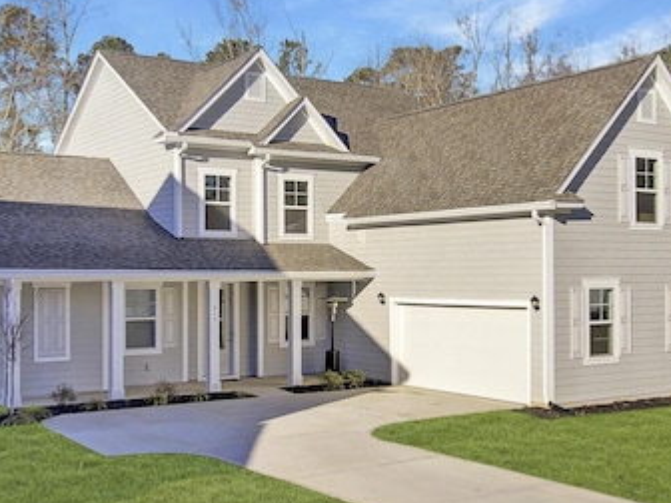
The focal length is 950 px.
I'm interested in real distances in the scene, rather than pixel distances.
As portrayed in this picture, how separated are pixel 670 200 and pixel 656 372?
3345mm

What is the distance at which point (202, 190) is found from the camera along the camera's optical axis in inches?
794

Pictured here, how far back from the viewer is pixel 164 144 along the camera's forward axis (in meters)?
20.0

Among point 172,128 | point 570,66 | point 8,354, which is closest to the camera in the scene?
point 8,354

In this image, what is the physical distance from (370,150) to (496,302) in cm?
648

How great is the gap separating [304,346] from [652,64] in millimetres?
9419

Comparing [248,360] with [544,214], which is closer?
[544,214]

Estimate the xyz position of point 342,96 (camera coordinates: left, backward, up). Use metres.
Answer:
(-0.18, -24.85, 4.10)

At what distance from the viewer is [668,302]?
733 inches

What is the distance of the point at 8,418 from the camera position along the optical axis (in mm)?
14952

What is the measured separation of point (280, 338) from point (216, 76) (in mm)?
6097

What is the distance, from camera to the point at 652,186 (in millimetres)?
18502

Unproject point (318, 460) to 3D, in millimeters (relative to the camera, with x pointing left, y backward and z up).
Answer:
(221, -12311, -2674)

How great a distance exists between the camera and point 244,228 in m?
20.5

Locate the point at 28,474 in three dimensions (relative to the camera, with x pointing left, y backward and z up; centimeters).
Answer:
(358, -1113, -259)

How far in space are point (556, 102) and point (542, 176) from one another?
2.65 meters

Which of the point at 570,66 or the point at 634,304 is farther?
the point at 570,66

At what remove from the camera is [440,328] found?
62.4 ft

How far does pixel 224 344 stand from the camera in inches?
811

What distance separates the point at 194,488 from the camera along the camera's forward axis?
10466mm

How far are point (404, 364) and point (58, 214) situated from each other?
7768mm

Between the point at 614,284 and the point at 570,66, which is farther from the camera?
the point at 570,66

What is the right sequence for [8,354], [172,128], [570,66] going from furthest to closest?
[570,66] → [172,128] → [8,354]
